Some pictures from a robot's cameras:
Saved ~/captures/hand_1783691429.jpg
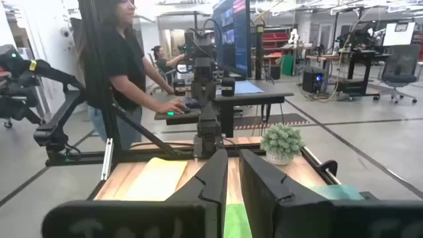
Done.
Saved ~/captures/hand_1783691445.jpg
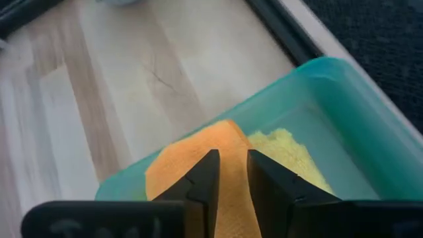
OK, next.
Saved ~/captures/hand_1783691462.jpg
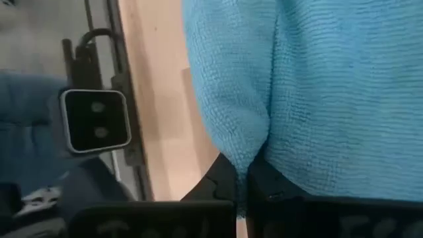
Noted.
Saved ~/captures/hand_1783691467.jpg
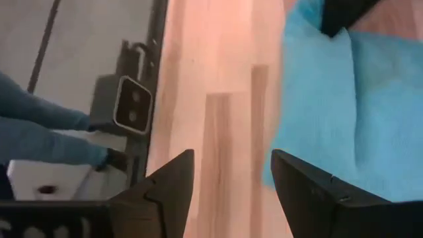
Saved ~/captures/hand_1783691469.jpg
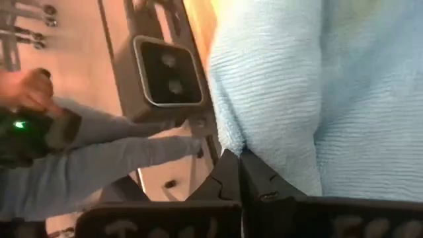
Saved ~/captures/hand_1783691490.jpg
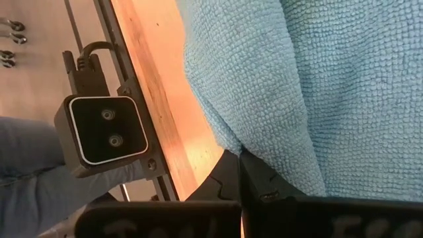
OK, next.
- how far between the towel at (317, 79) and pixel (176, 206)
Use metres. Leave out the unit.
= 0.08
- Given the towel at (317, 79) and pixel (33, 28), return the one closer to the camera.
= towel at (317, 79)
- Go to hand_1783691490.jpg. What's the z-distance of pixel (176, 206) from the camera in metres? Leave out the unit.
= 0.03
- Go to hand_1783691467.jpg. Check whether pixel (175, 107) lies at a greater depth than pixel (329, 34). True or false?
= true
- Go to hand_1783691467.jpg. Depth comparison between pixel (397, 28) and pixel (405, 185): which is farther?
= pixel (397, 28)
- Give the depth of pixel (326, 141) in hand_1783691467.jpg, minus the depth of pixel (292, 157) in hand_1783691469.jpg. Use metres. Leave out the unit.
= 0.08
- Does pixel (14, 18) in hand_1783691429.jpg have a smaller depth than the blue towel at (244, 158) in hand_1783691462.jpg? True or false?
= false
